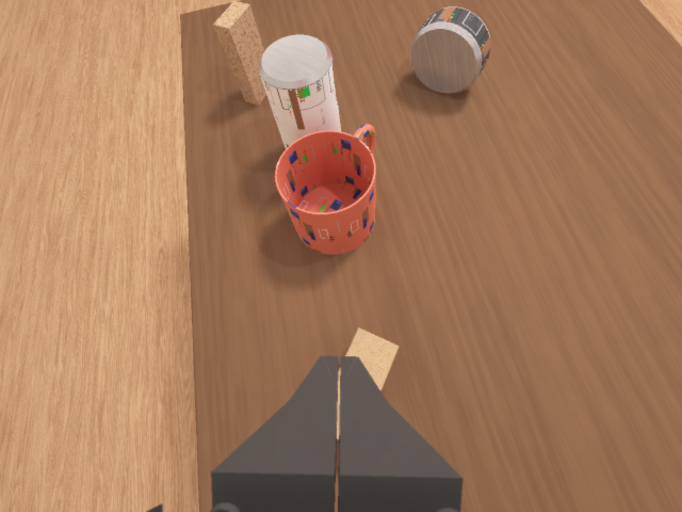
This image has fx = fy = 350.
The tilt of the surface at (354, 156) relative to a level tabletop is 90°.
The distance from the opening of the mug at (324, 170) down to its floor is 8.0 centimetres.
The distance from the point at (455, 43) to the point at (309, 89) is 18.3 centimetres.
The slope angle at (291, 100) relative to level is 90°.
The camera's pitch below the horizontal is 66°.
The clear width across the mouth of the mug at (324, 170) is 8.5 centimetres.
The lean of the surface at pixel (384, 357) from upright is 90°.
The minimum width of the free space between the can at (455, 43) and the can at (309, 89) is 11.8 centimetres.
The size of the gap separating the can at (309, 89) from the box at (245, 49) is 7.6 centimetres.
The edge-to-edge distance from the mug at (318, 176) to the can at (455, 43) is 12.6 centimetres.
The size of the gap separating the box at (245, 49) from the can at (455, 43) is 17.3 centimetres.
